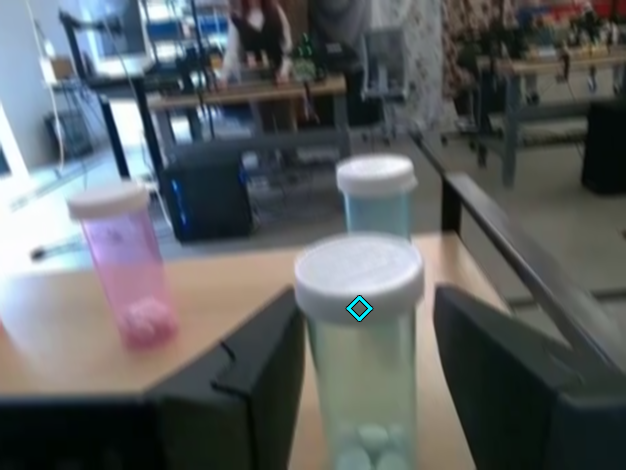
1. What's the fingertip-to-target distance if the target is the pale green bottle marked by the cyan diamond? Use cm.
2.5 centimetres.
